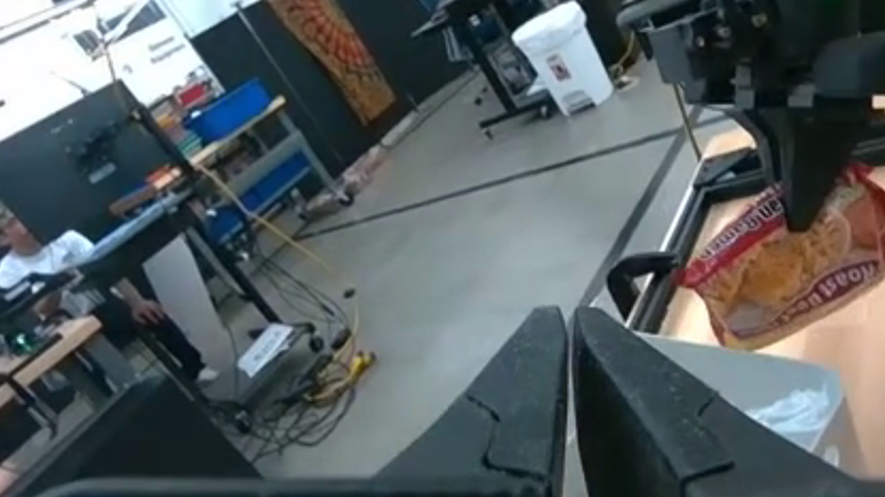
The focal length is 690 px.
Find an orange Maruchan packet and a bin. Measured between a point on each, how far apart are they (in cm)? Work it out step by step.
Orange Maruchan packet: at (770, 276), depth: about 39.3 cm
Bin: at (553, 39), depth: about 475.3 cm
Gap across the image: about 125.8 cm
Depth gap = 475.3 - 39.3 = 436.0 cm
Straight-line distance = sqrt(gap across the image^2 + depth gap^2) = sqrt(125.8^2 + 436.0^2) = 453.8 cm
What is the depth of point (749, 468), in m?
0.06
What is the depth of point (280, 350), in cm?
338.5
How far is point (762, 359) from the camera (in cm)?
43.7
